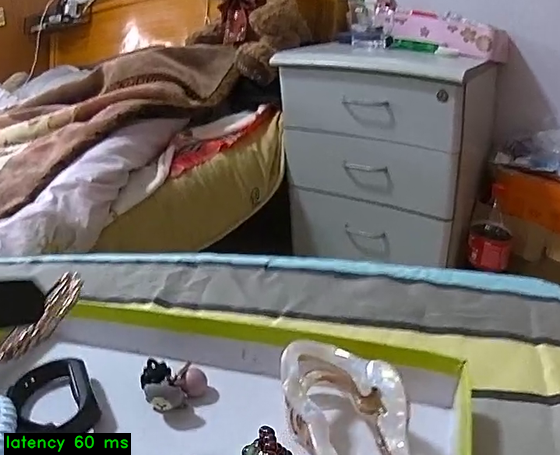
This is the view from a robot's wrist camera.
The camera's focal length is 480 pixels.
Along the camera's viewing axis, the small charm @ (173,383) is 9 inches out.
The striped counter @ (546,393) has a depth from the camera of 9 inches.
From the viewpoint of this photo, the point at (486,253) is 40 inches away.
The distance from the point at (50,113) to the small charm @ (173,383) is 43 inches.
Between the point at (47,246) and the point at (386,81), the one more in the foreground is the point at (47,246).
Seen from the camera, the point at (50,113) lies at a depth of 44 inches.
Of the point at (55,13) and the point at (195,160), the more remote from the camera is the point at (55,13).
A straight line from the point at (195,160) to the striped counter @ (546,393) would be 32 inches long.
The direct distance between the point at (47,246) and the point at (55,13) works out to 67 inches.
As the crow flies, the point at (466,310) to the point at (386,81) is 27 inches.
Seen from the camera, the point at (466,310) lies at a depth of 12 inches.
